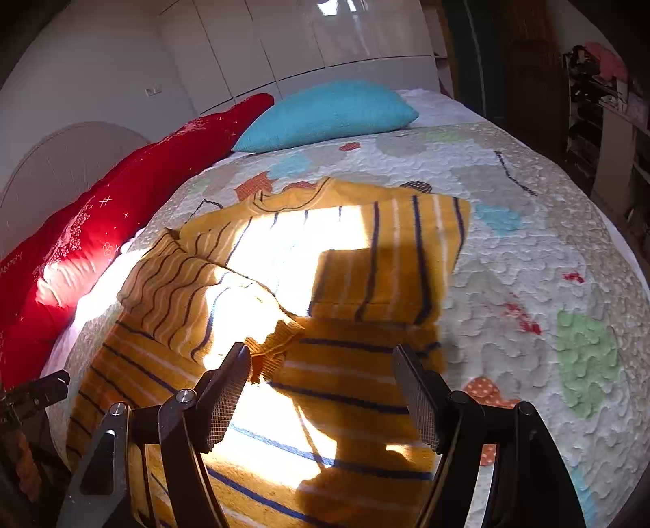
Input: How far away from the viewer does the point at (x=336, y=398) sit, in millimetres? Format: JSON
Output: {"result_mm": 149}
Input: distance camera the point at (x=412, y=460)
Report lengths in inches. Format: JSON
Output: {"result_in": 4.3}
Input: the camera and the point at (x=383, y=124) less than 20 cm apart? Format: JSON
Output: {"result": false}
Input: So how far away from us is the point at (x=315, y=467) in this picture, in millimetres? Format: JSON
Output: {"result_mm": 120}
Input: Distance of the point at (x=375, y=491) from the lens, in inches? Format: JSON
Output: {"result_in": 4.0}
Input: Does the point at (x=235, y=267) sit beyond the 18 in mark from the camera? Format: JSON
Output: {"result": false}
